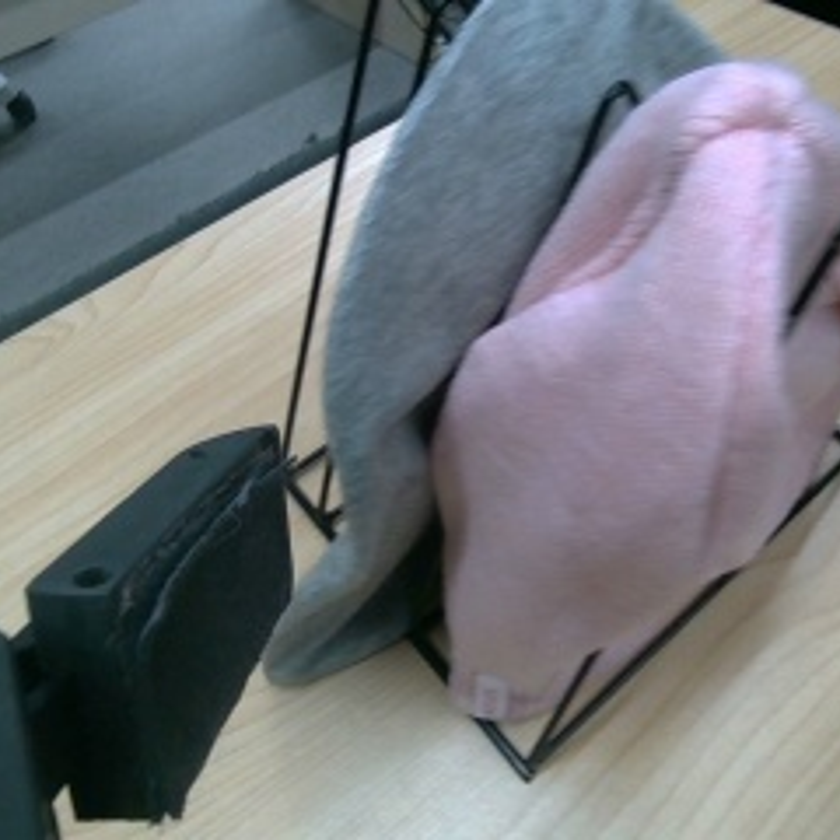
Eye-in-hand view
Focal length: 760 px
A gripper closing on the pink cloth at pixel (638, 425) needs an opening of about 7 cm.
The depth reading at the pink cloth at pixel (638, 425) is 14 cm.
